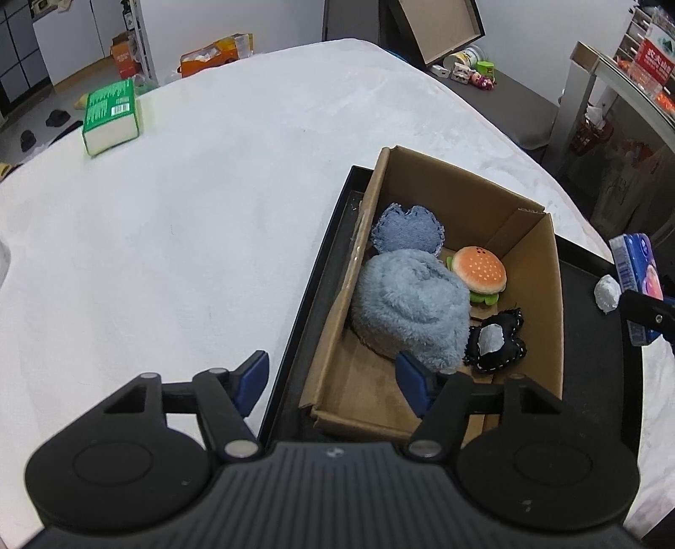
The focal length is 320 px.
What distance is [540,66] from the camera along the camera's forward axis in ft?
1.91

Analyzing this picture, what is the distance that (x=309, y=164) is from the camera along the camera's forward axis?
13.72 inches

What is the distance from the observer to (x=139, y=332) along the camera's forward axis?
0.24 metres

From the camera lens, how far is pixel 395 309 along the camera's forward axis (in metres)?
0.19

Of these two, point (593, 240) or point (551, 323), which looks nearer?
point (551, 323)

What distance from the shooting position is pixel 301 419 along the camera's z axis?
8.47 inches

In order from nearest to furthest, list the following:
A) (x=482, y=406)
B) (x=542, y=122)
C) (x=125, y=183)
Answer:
(x=482, y=406)
(x=125, y=183)
(x=542, y=122)

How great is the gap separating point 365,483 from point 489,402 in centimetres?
5.4

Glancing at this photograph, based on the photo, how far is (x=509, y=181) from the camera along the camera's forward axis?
0.36 meters

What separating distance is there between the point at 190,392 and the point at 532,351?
216 millimetres

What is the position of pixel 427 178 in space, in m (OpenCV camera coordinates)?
(0.075, -0.082, 0.233)

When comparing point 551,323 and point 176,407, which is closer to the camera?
point 176,407

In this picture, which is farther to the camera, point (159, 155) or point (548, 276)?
point (159, 155)

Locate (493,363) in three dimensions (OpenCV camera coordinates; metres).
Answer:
(0.122, 0.062, 0.210)

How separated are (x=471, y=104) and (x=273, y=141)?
0.43m

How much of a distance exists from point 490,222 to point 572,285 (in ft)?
0.56

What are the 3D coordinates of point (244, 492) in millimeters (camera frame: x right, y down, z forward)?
(-16, 38, 45)

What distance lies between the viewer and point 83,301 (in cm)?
24.6

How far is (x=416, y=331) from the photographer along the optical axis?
18.4cm

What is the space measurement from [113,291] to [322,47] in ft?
1.99

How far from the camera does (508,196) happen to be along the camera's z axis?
0.22 meters

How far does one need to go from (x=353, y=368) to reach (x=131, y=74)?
2.06 m

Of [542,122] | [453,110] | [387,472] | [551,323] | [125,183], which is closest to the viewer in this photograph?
[387,472]
